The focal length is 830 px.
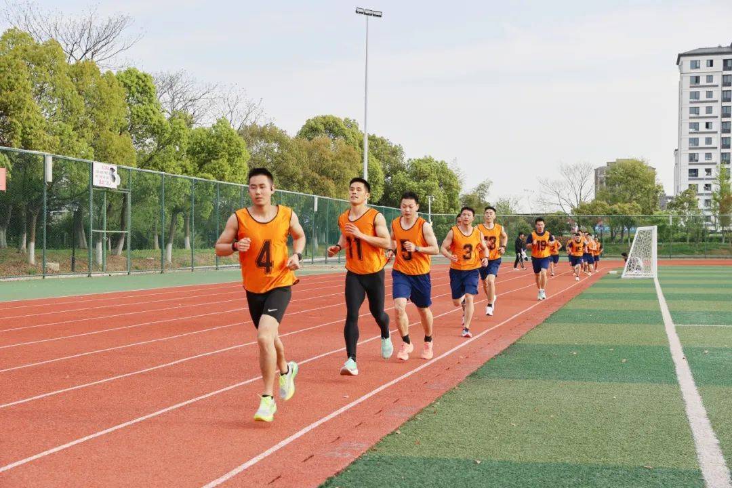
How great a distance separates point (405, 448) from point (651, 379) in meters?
3.62

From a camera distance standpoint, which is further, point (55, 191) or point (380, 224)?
point (55, 191)

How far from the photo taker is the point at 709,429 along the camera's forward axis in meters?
5.70

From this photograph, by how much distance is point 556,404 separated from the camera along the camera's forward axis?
6.62 m

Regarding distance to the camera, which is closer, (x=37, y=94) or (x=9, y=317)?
(x=9, y=317)

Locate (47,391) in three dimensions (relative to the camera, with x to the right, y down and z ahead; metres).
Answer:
(-2.77, 1.28, 7.21)

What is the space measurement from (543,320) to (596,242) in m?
23.4

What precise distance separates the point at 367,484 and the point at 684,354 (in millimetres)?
6399

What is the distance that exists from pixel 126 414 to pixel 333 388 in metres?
1.89

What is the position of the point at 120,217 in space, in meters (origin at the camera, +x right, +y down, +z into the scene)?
(-7.63, -0.83, 25.75)

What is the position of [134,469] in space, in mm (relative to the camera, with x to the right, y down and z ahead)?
(-1320, 1285, 4730)

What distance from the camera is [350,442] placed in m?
5.31

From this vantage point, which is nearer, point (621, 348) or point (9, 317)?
point (621, 348)

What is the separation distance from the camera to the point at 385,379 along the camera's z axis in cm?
777

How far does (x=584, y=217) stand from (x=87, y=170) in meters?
36.6

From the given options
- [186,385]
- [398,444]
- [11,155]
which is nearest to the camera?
[398,444]

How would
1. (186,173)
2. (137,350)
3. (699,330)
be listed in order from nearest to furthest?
(137,350), (699,330), (186,173)

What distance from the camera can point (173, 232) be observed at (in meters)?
28.4

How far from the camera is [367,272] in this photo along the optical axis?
8031 mm

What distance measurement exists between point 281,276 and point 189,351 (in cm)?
397

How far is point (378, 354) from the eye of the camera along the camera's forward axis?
9578 millimetres

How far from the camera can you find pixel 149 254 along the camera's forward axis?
89.5 ft

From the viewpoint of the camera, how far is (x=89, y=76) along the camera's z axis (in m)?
33.4
